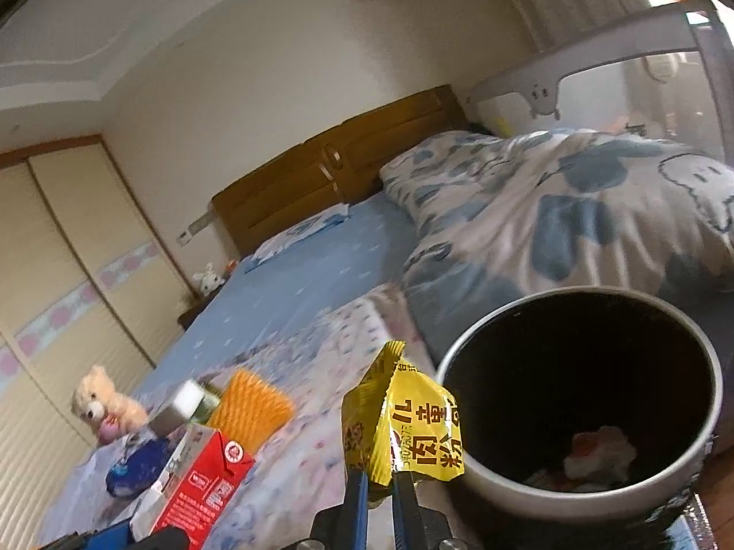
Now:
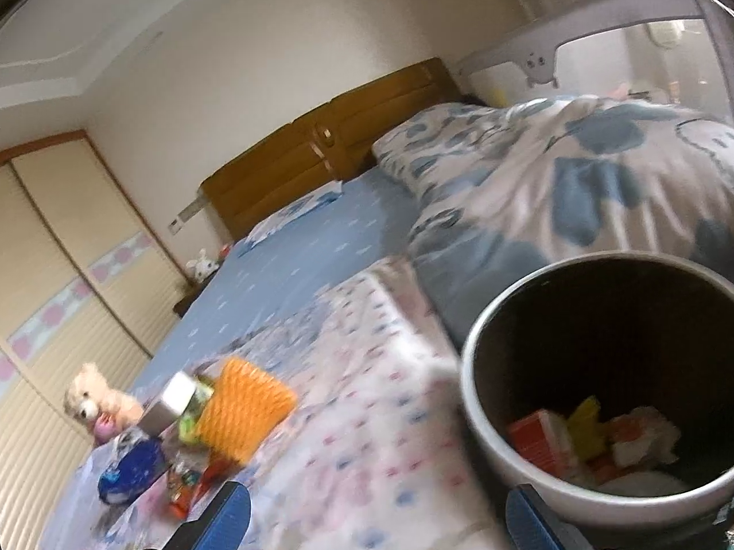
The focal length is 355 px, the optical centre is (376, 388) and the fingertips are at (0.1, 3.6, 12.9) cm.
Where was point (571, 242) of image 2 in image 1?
[546, 277]
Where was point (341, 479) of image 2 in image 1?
[329, 477]
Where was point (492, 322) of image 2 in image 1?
[465, 349]
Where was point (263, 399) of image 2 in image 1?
[265, 407]
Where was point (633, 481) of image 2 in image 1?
[578, 489]
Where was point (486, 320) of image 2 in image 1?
[459, 347]
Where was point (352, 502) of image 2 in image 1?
[336, 496]
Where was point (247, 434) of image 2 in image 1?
[249, 437]
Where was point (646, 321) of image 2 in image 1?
[609, 349]
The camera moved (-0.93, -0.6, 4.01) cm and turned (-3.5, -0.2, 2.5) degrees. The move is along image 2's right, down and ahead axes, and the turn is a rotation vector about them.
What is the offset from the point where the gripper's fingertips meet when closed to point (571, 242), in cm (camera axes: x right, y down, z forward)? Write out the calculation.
Match in image 1: (546, 277)
Lens distortion: too large to triangulate
Depth ≈ 25.7 cm
Right of the camera ≈ 17.2 cm
Down from the camera ≈ -12.8 cm
From the fingertips = (right, down, depth) − fingertips = (17.2, -12.8, 25.7) − (0.1, 3.6, 12.9) = (17.1, -16.4, 12.8) cm
Between the fingers? no
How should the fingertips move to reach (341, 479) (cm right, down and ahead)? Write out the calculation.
Match in image 1: (329, 477)
Lens distortion: small
With the camera's turn undone = (329, 477) rotated by (3.5, 0.2, -2.5) degrees = (334, 456)
Disparity in y = 456 − 479 = -23 px
Pixels from centre = 456 − 388 = 68 px
Depth = (focal length × move down − pixels from centre × move ahead) / disparity = (355 × (-0.6) − 68 × 4.01) / (-23) = (-213 − 272.68) / (-23) = -485.68 / (-23) = 21.1 cm
Right of the camera ≈ -2.1 cm
Down from the camera ≈ 5.6 cm
From the fingertips = (right, down, depth) − fingertips = (-2.1, 5.6, 21.1) − (0.1, 3.6, 12.9) = (-2.2, 2.0, 8.2) cm
Between the fingers? no
